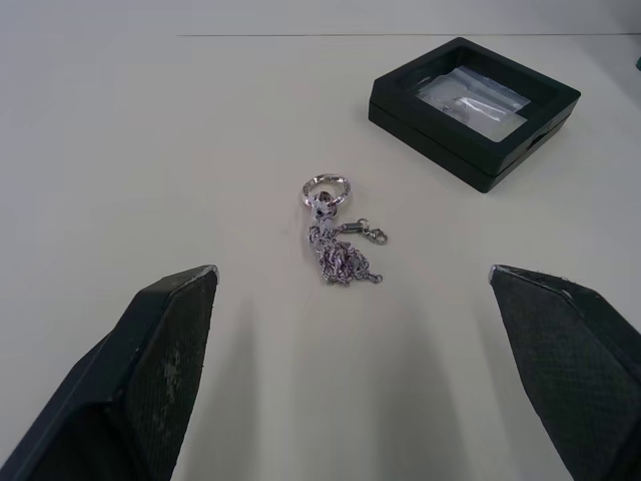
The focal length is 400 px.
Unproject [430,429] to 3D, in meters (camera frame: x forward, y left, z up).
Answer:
(0.109, -0.030, -0.052)

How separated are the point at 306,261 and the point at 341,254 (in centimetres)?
1.2

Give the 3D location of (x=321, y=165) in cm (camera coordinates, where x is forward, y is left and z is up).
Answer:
(17.3, 0.0, 3.2)

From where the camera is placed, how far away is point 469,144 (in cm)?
15.8

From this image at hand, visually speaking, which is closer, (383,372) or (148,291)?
(148,291)

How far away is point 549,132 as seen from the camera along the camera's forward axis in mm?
179

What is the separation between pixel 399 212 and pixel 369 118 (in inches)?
2.37

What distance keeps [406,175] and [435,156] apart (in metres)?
0.02

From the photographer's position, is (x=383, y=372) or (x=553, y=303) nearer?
(x=553, y=303)

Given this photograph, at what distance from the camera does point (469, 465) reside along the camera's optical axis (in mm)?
103

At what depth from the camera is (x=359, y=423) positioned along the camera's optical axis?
10.9 centimetres

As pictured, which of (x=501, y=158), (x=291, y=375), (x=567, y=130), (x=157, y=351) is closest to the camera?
(x=157, y=351)

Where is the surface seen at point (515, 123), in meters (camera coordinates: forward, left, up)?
(0.180, -0.089, 0.053)

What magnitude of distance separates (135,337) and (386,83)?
0.16m

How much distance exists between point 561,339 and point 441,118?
0.12 metres

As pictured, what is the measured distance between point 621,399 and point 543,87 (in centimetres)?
16.6

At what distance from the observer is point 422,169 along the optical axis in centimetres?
17.3

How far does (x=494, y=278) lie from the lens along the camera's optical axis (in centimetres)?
9.9

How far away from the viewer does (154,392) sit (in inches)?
2.54

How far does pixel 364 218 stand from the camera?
0.507ft

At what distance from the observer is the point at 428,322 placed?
12.9 cm

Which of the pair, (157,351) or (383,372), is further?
(383,372)

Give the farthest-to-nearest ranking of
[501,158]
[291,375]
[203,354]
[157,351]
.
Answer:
[501,158] > [291,375] > [203,354] > [157,351]
